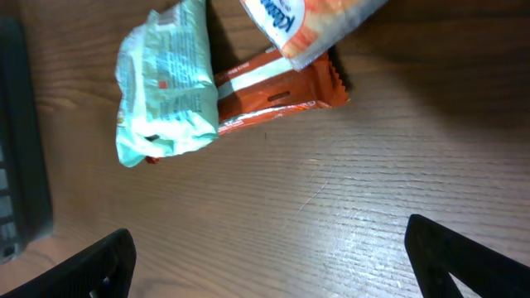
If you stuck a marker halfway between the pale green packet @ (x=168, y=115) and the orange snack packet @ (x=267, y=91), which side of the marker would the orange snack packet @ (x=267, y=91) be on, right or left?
right
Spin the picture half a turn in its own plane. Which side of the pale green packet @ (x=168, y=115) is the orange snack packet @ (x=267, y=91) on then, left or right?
left
